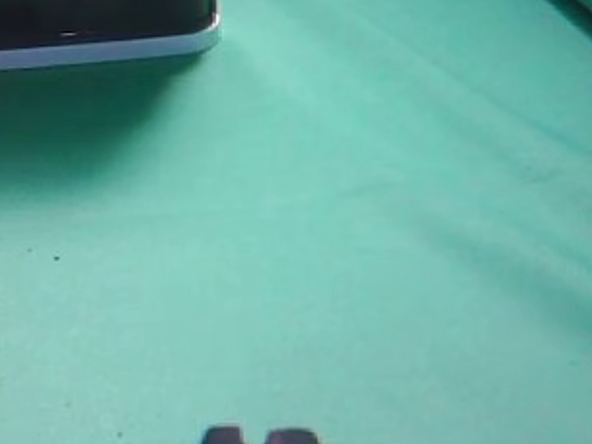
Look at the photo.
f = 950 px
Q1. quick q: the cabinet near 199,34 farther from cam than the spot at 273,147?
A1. yes

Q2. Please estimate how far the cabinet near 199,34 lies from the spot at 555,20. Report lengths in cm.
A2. About 18.6 centimeters apart.

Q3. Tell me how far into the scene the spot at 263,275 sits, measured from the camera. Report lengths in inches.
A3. Somewhere near 13.6 inches.

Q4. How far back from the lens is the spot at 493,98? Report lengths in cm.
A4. 44.1 centimeters or so.

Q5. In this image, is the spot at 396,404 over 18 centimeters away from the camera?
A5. yes

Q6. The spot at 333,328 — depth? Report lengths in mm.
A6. Looks like 322 millimeters.

